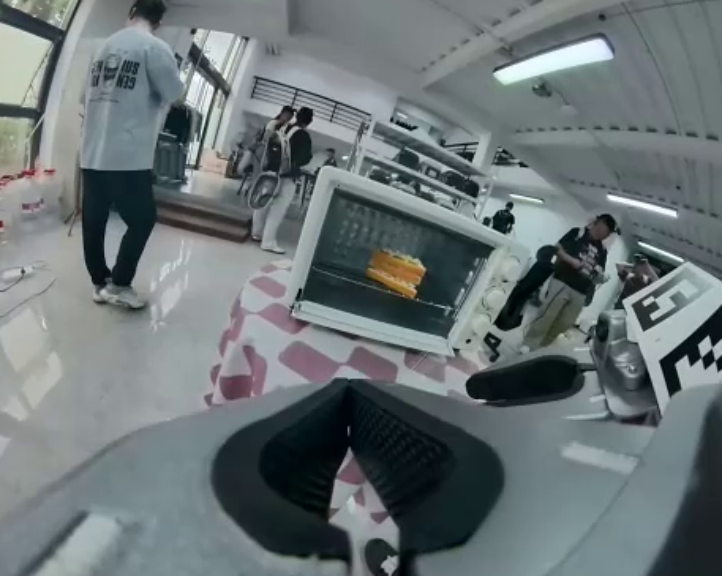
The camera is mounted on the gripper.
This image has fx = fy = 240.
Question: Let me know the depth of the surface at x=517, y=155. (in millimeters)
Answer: It's 3409 mm away.

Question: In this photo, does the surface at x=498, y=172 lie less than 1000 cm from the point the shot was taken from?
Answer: yes

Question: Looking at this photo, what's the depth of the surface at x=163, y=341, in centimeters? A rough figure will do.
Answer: About 101 cm.

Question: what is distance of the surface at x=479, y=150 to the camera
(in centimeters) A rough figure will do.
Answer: 342 cm or so.

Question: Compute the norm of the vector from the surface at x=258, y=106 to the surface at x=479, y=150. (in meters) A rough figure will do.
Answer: It comes to 4.83 m.

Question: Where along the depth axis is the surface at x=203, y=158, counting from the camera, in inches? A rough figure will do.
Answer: Roughly 172 in.

